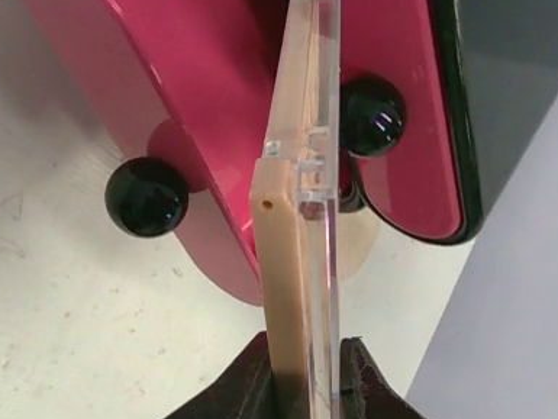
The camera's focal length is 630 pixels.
less depth (pixel (19, 31) vs pixel (244, 52))	Pixel (244, 52)
closer to viewer pixel (552, 54) vs pixel (342, 308)	Pixel (552, 54)
measured distance pixel (496, 315) to pixel (44, 113)	72.6 cm
